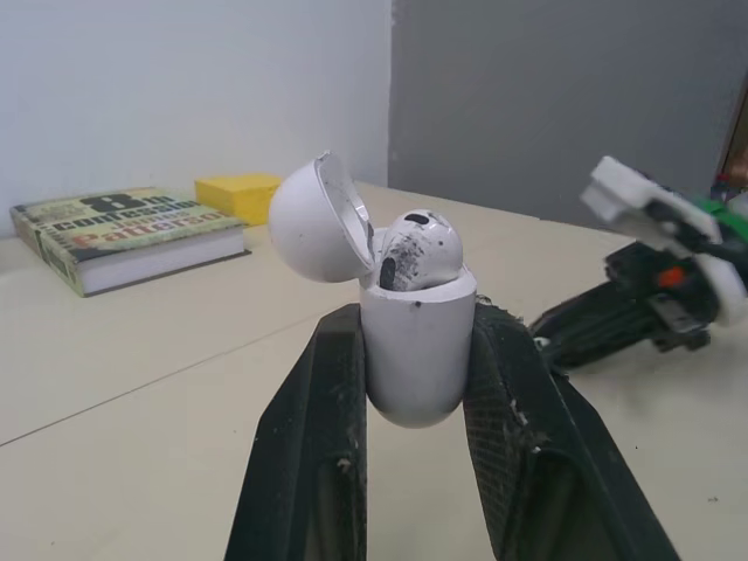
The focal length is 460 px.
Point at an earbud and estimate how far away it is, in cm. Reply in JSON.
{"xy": [422, 246], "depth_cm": 7.5}
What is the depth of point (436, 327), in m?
0.074
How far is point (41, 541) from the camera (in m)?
0.165
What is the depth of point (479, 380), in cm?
7.5
